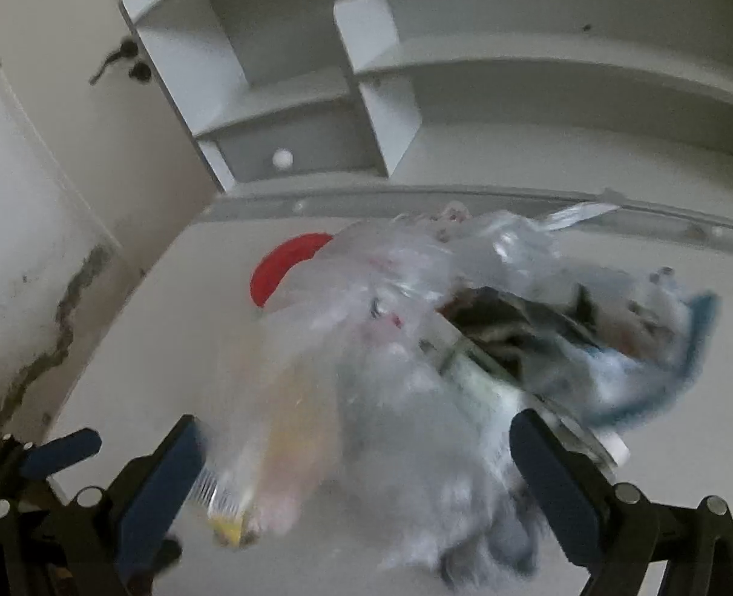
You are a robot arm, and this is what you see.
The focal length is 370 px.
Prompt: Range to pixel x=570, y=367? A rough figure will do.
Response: 11 centimetres.

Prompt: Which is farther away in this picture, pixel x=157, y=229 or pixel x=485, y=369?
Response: Pixel x=157, y=229.

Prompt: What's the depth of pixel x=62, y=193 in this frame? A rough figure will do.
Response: 106 centimetres.

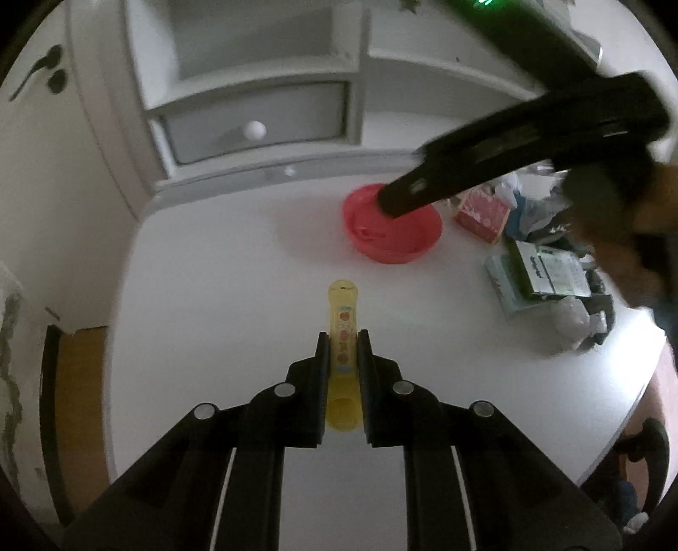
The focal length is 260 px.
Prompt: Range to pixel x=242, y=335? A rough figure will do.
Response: 17 centimetres.

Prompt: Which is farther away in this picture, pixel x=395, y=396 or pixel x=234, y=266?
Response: Pixel x=234, y=266.

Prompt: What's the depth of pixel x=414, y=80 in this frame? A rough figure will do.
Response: 36 centimetres.

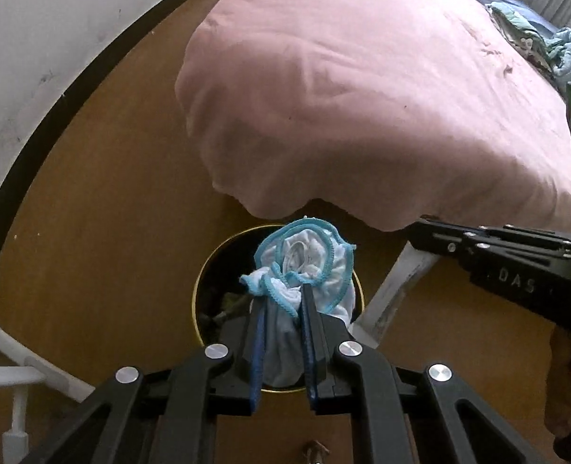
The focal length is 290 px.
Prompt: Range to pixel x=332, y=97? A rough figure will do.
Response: 32 centimetres.

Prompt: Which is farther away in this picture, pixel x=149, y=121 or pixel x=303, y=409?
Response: Pixel x=149, y=121.

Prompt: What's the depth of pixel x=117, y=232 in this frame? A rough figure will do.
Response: 59 centimetres.

